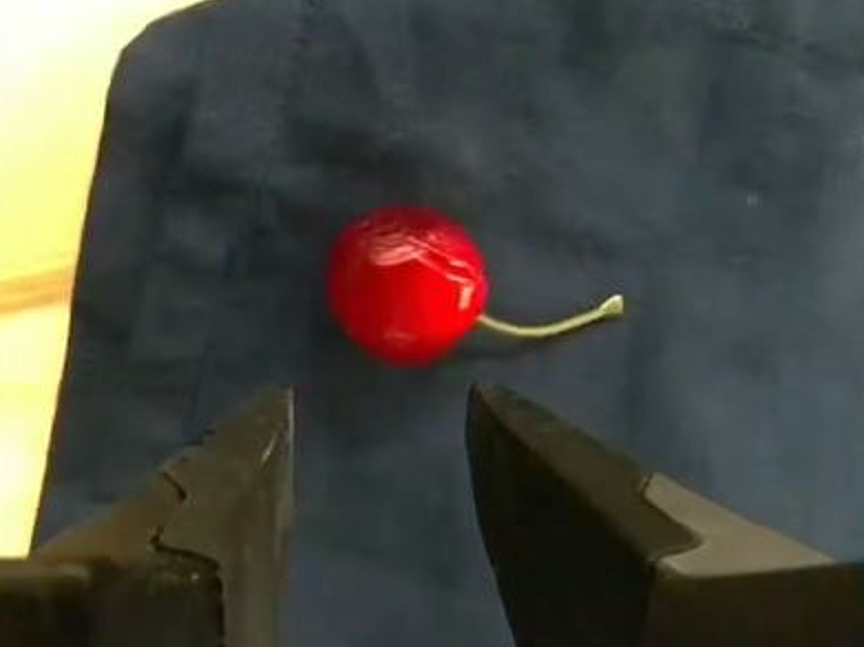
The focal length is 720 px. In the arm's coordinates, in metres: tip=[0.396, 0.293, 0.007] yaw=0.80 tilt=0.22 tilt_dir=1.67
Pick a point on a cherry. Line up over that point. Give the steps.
Cherry: at (405, 285)
Spot straight below the gripper: (384, 405)
Gap right in the image ≈ 0.000 m
Gap up in the image ≈ 0.021 m
Image right, in the arm's axes = (cos(yaw), sin(yaw)) = (cos(0.80), sin(0.80)) = (0.697, 0.717)
Image up, in the arm's axes = (-sin(yaw), cos(yaw)) = (-0.717, 0.697)
Move = gap right × image right + gap up × image up = 0.000 × (0.697, 0.717) + 0.021 × (-0.717, 0.697) = (-0.015, 0.015) m
Target = tip + move = (0.396, 0.293) + (-0.015, 0.015) = (0.381, 0.308) m
Distance to move = √((-0.015)² + 0.015²) = 0.021 m
Lined up before moving (within 0.02 m)? 0.021 ≥ 0.02, so no
